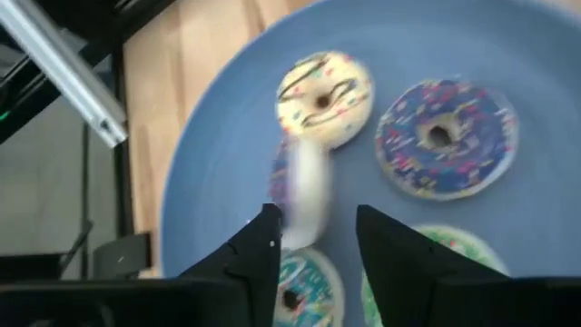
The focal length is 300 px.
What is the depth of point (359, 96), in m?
0.131
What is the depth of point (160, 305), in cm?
3.6
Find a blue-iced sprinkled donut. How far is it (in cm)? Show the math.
Location: (447, 135)
Endpoints: (446, 80), (446, 199)
Size in pixels = 199 - 80 = 119 px
Real size ≈ 4.6 cm
Depth = focal length × real size / size in pixels = 300 × 4.6 / 119 = 11.6 cm
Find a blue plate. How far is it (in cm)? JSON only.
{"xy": [499, 42], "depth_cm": 11.1}
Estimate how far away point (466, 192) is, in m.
0.106
